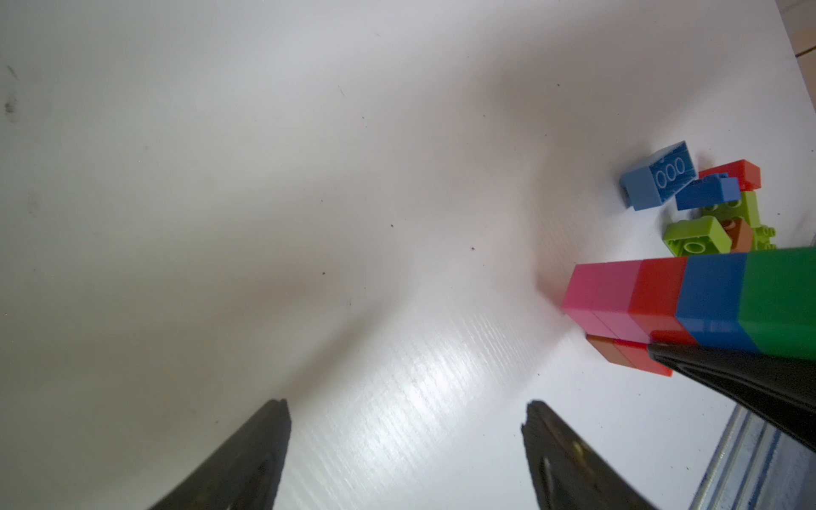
**Checking alignment with the pink brick at pixel (619, 273): does the arm go left or right?
(A) right
(B) left**
(A) right

**What's the vertical misalignment between the gripper heading and the pink brick at pixel (619, 273), seen in the wrist cam?**
up 0.4cm

**Range to the pink brick at pixel (619, 273)?
(A) 9.8cm
(B) 16.6cm
(C) 5.8cm**
(B) 16.6cm

